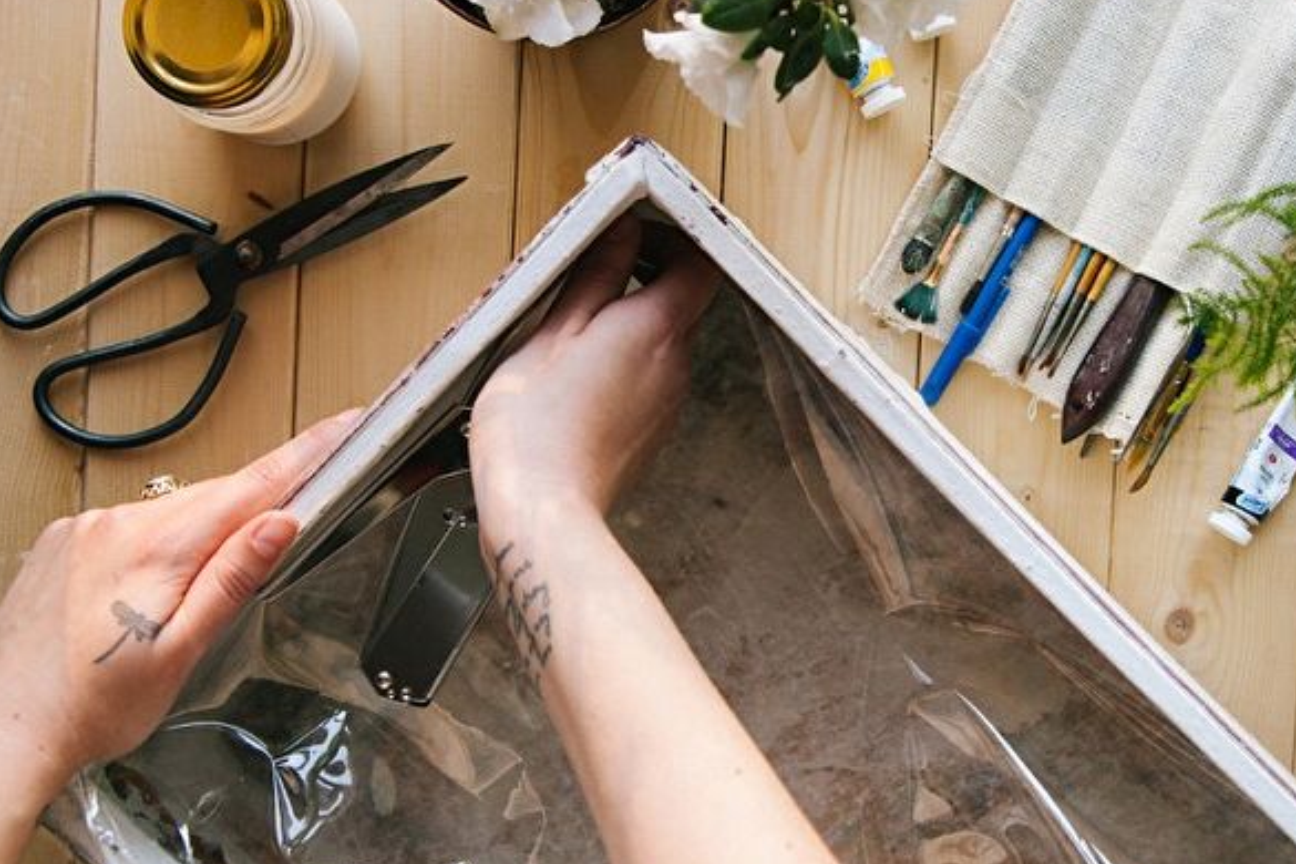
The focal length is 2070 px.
Measured along its longest side, the pair of scissors @ (213, 273) is about 21.7 centimetres.
Width-wise, the pair of scissors @ (213, 273) comes in at 8.0 centimetres.
The pair of scissors @ (213, 273) lies at roughly 95.2 centimetres from the camera.
As the crow flies, the glass jar @ (242, 40) to the rolled canvas pouch @ (1139, 129) is 40.5 centimetres.
The estimated depth of the rolled canvas pouch @ (1139, 129) from the camera is 96.2 centimetres.
